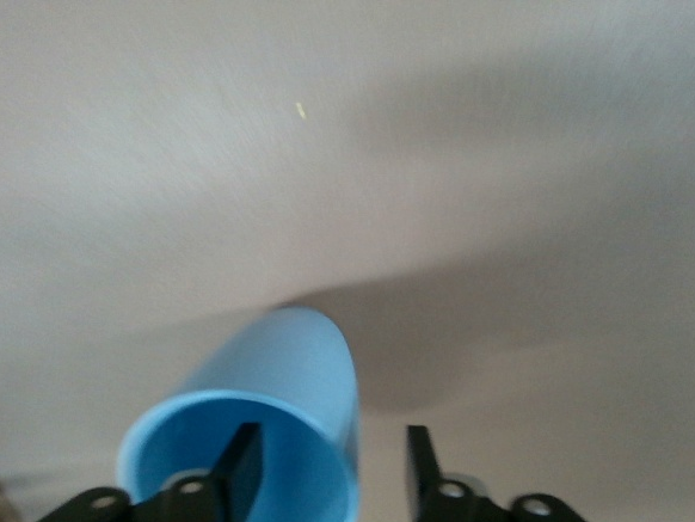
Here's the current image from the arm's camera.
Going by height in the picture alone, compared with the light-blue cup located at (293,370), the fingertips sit lower.
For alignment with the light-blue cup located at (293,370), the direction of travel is left.
